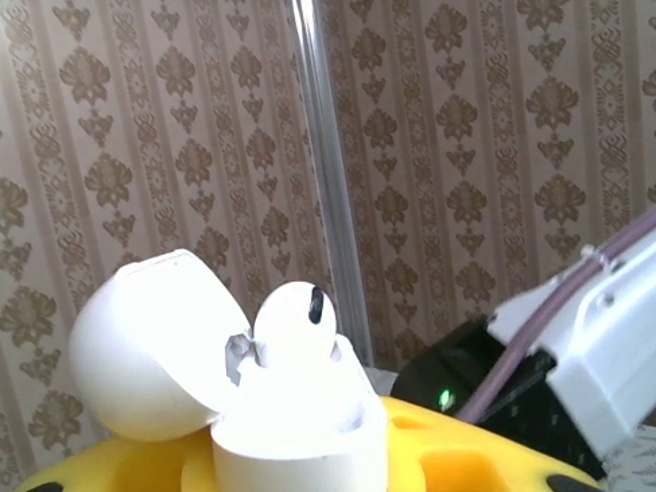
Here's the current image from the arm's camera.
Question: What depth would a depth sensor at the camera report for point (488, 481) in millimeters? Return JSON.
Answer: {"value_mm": 68}

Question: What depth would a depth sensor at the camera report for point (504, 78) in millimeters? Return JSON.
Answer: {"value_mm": 764}

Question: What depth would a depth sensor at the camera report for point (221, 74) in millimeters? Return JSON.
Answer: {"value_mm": 812}

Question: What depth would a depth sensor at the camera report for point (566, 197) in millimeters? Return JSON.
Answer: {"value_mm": 757}

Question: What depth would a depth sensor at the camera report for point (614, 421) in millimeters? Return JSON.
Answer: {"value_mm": 218}

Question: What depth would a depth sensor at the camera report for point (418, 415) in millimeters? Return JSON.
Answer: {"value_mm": 79}

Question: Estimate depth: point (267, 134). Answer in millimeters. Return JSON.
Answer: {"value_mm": 891}

